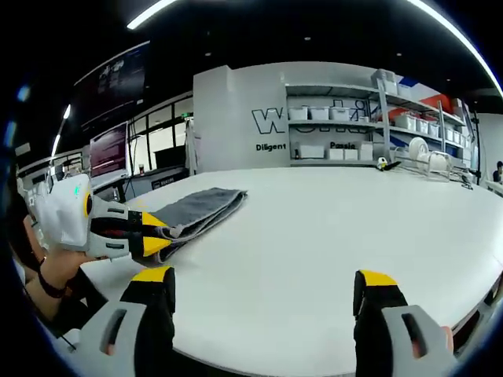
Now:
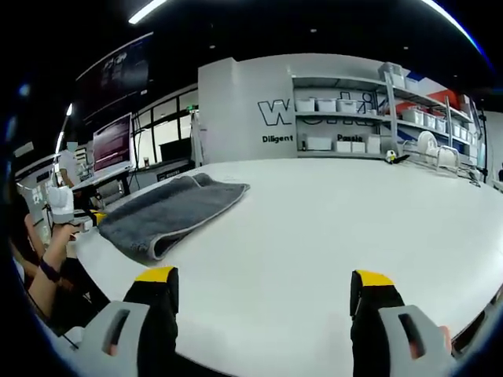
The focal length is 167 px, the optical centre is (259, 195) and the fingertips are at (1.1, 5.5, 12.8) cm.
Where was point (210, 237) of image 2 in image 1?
[210, 243]
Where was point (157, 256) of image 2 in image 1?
[161, 260]
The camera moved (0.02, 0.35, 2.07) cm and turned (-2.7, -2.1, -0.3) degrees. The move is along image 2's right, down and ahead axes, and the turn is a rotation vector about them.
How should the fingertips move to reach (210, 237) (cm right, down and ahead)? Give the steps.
In image 1: (210, 243)
Lens distortion: small
With the camera's turn undone = (210, 243) rotated by (2.7, 2.1, 0.3) degrees = (217, 234)
Disparity in x = 217 - 210 = 7 px, too small to triangulate
Estimated depth ≈ 26.4 cm
Right of the camera ≈ -8.3 cm
Down from the camera ≈ 7.0 cm
From the fingertips = (right, down, depth) - fingertips = (-8.3, 7.0, 26.4) - (1.1, 5.5, 12.8) = (-9.4, 1.5, 13.6) cm
Is that point where the fingertips would close? no
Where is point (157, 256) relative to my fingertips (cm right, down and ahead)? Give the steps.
In image 1: (161, 260)
Lens distortion: too large to triangulate
Estimated depth ≈ 20.0 cm
Right of the camera ≈ -15.0 cm
Down from the camera ≈ 9.0 cm
From the fingertips = (right, down, depth) - fingertips = (-15.0, 9.0, 20.0) - (1.1, 5.5, 12.8) = (-16.1, 3.5, 7.2) cm
Is that point where the fingertips would close? no
